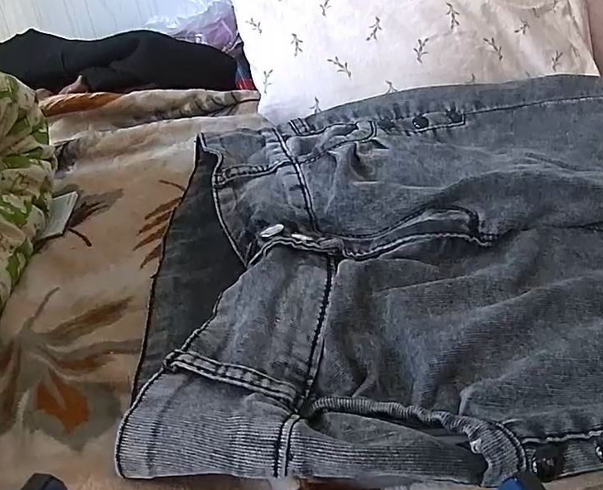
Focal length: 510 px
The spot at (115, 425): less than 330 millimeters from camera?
Yes

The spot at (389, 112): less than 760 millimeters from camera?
Yes

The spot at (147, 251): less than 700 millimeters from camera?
Yes

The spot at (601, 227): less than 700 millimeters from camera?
Yes

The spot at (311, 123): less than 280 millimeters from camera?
No

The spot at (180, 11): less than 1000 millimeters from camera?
Yes

